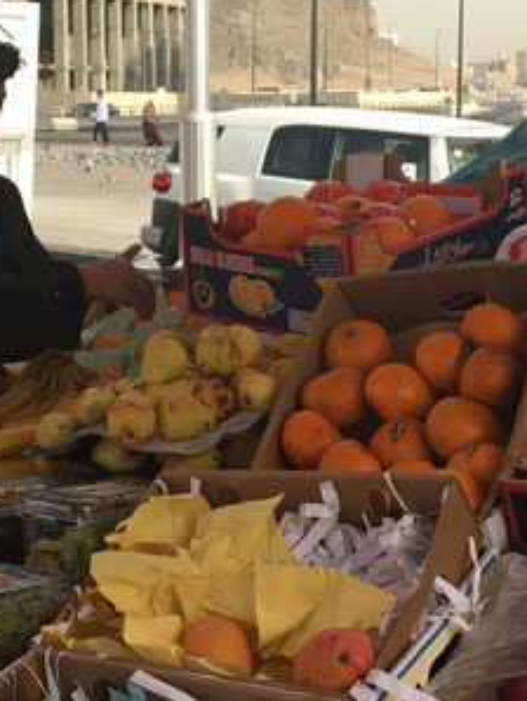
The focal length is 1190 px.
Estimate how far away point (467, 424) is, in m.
2.221
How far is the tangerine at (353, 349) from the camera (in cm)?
245.3
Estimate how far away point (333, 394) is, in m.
2.359
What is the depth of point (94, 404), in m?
2.562
